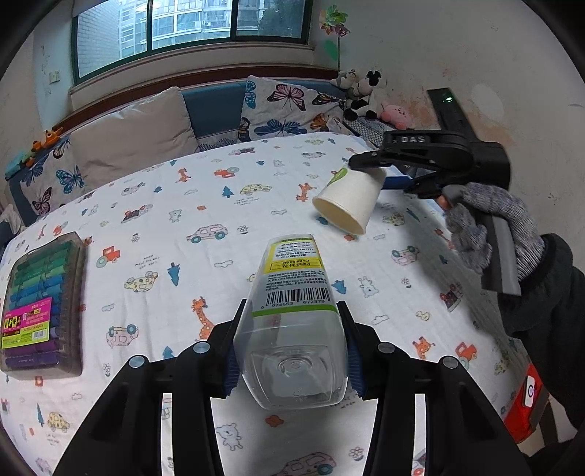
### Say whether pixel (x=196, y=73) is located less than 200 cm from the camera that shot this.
yes

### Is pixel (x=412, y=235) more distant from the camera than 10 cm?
yes

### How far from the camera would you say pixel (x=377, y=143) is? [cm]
approx. 106.8 cm

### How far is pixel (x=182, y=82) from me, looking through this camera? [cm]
approx. 93.4 cm

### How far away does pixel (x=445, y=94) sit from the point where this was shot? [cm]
approx. 15.2 cm

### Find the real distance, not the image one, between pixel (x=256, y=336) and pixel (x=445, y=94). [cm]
approx. 27.1 cm

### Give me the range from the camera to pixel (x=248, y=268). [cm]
approx. 25.0 cm

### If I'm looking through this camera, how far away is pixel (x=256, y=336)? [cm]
approx. 7.9 cm

